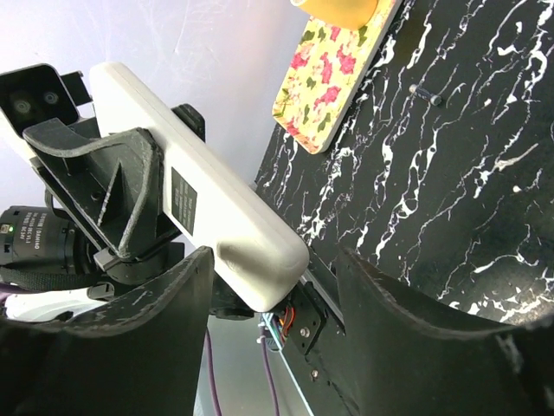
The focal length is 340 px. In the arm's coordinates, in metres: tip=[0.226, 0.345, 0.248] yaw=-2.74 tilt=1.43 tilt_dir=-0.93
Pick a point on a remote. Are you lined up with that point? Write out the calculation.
Remote: at (203, 204)
Where the gripper would land if lowered vertically: (276, 255)
Offset right in the picture ≈ -0.001 m
Offset up in the picture ≈ 0.017 m
Picture right, in the arm's axes = (cos(yaw), sin(yaw)) = (cos(-2.74), sin(-2.74)) = (-0.920, -0.391)
Picture up, in the arm's axes = (-sin(yaw), cos(yaw)) = (0.391, -0.920)
Move = offset right × picture right + offset up × picture up = -0.001 × (-0.920, -0.391) + 0.017 × (0.391, -0.920) = (0.008, -0.015) m
Goal = tip + move = (0.226, 0.345) + (0.008, -0.015) = (0.234, 0.330) m
Distance to move = √(0.008² + (-0.015)²) = 0.017 m
Lined up (within 0.02 m)? 0.017 < 0.02, so yes
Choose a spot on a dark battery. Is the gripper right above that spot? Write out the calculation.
Dark battery: at (428, 96)
Where the gripper would land if lowered vertically: (276, 255)
Offset right in the picture ≈ -0.032 m (measured in the arm's xy plane; from this camera angle, the point appears right of the landing spot)
Offset up in the picture ≈ 0.218 m
Picture right, in the arm's axes = (cos(yaw), sin(yaw)) = (cos(-2.74), sin(-2.74)) = (-0.920, -0.391)
Picture up, in the arm's axes = (-sin(yaw), cos(yaw)) = (0.391, -0.920)
Move = offset right × picture right + offset up × picture up = -0.032 × (-0.920, -0.391) + 0.218 × (0.391, -0.920) = (0.115, -0.188) m
Goal = tip + move = (0.226, 0.345) + (0.115, -0.188) = (0.341, 0.157) m
Distance to move = √(0.115² + (-0.188)²) = 0.220 m
Lined up (within 0.02 m)? 0.220 ≥ 0.02, so no
